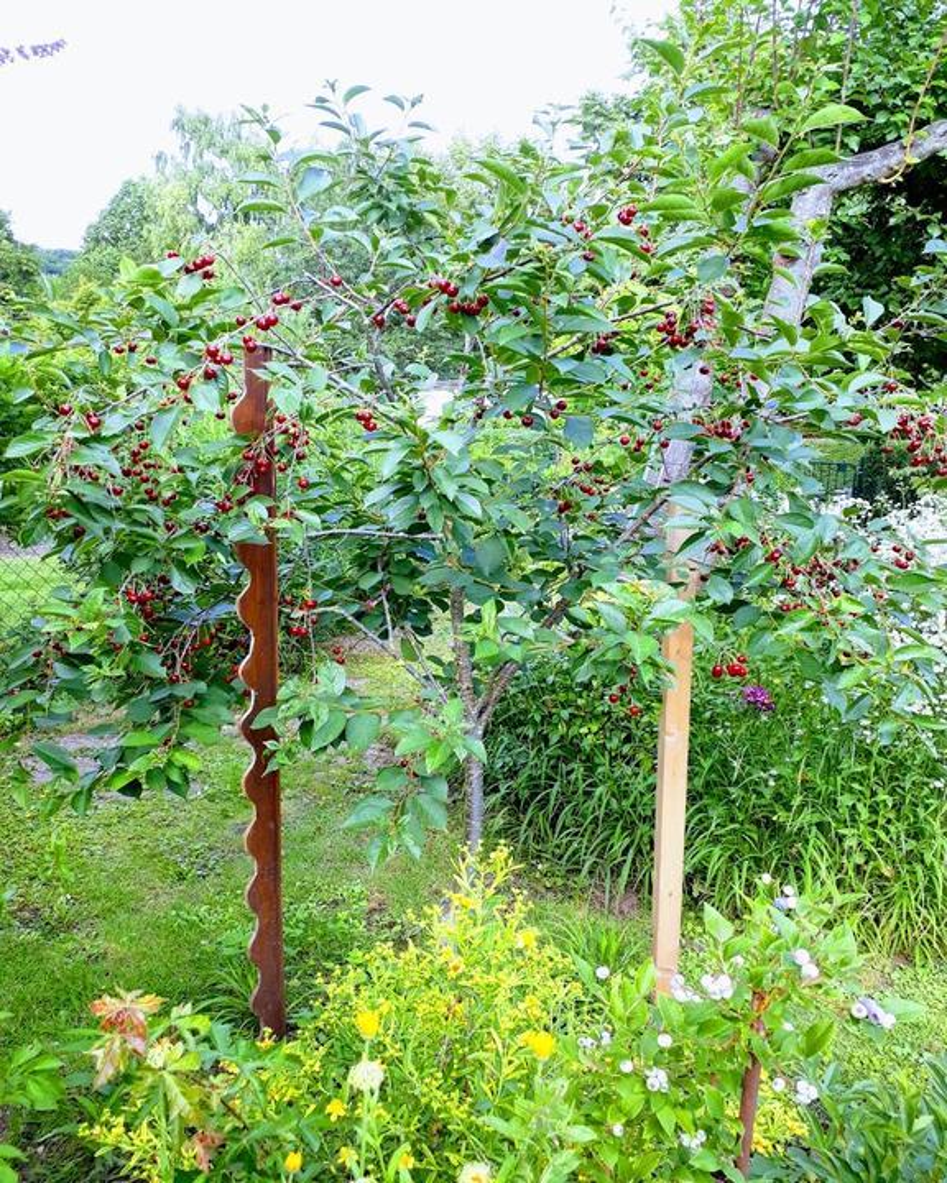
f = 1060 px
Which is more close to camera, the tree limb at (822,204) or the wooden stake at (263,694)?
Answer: the wooden stake
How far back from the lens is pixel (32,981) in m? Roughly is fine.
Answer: 2.5 m
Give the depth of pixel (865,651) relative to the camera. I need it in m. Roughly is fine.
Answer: 1.8 m
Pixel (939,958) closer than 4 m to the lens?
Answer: yes
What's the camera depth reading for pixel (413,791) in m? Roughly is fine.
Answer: 1.7 m
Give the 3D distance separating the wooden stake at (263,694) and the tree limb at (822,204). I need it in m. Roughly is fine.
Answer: 2.9 m
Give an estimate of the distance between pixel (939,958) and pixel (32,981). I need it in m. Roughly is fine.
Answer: 2.2 m
